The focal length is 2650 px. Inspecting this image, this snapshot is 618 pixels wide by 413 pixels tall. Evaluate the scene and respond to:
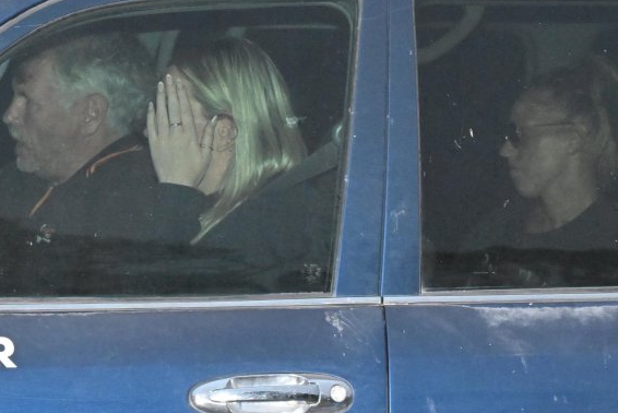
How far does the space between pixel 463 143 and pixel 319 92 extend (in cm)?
30

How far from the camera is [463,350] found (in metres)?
5.05

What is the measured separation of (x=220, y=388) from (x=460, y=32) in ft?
2.99

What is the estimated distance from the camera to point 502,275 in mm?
5207

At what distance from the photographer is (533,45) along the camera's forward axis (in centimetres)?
539

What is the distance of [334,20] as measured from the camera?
17.2ft

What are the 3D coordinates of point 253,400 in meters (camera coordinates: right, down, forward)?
(-0.10, 0.36, 4.93)

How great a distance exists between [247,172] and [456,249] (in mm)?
445

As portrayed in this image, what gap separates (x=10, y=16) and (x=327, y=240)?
742 millimetres

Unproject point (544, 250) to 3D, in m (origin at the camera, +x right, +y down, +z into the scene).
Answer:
(0.47, 0.09, 5.26)

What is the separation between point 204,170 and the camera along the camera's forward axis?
5231 mm

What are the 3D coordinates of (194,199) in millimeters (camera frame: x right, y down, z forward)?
(-223, -14, 5183)

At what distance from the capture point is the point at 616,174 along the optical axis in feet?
17.6

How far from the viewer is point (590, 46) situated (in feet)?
17.8

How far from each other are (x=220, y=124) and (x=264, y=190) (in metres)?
0.19

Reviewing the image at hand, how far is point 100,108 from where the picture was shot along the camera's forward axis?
529 cm

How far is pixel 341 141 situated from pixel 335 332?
397mm

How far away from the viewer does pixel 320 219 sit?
513 centimetres
